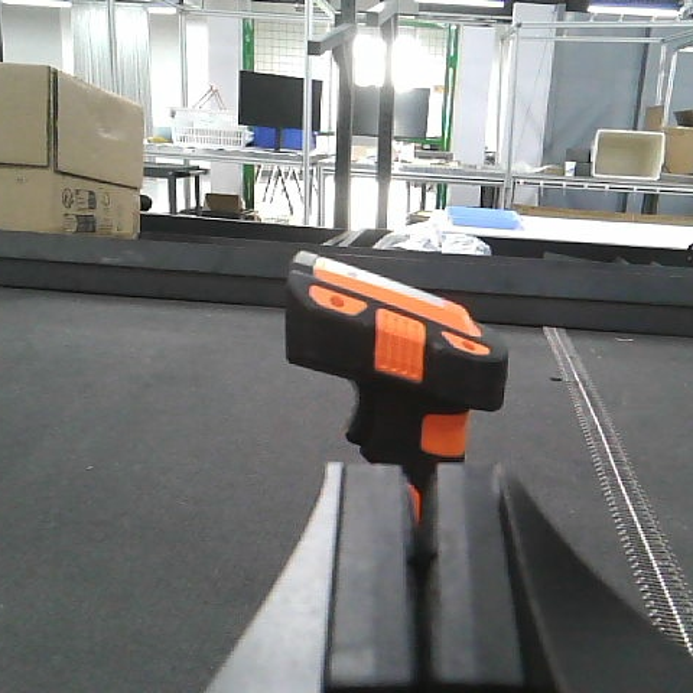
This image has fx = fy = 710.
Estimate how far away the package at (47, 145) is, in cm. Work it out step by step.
True size ≈ 21.4 cm
Edge pixels: (43, 231), (52, 68)
Apparent size = √((52 - 43)² + (231 - 68)²) = 163 px
Distance = focal length × true size / apparent size = 710 × 21.4 / 163 = 93.2 cm
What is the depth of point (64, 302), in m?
0.90
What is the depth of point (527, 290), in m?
0.91
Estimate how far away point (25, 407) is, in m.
0.59
